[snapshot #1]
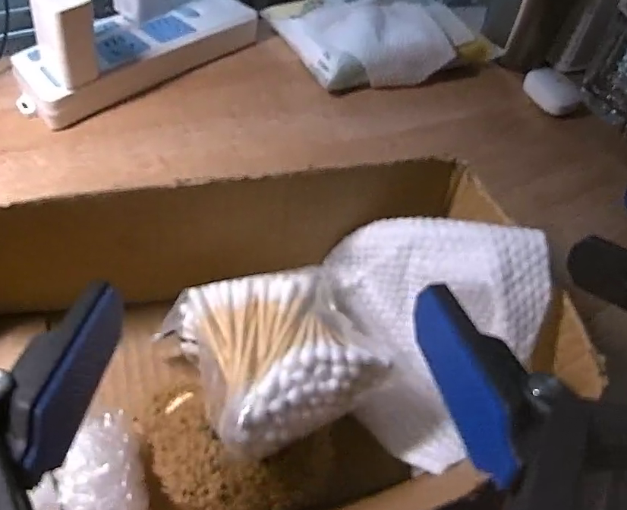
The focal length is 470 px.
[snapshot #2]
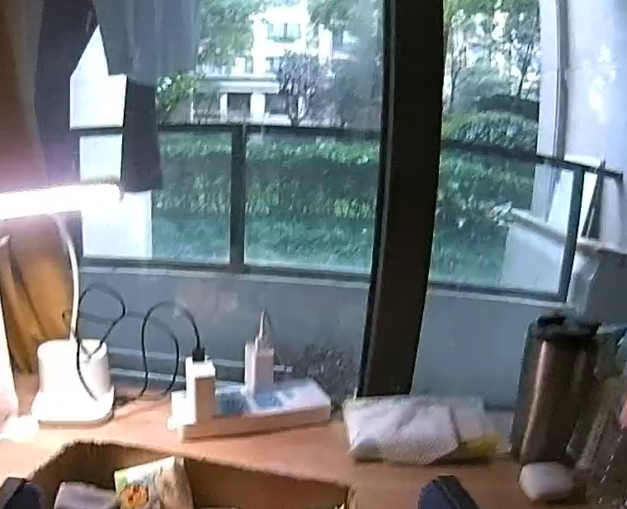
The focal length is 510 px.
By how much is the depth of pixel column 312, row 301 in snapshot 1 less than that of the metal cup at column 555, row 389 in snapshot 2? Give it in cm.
33.9 centimetres
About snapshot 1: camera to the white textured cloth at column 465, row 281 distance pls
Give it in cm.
approx. 17.3 centimetres
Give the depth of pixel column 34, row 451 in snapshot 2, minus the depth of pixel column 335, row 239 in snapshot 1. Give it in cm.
25.5 centimetres
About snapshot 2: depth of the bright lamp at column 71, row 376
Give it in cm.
approx. 56.0 centimetres
